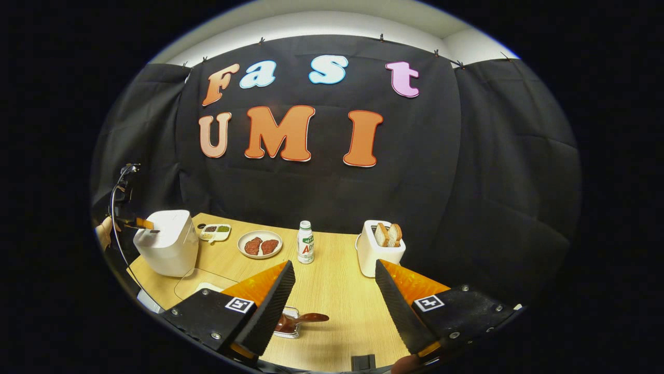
Where in the image do you see the bottle, and how far from the camera (in inches)? Answer can't see it if you can't see it.
(305, 249), 21.0 inches
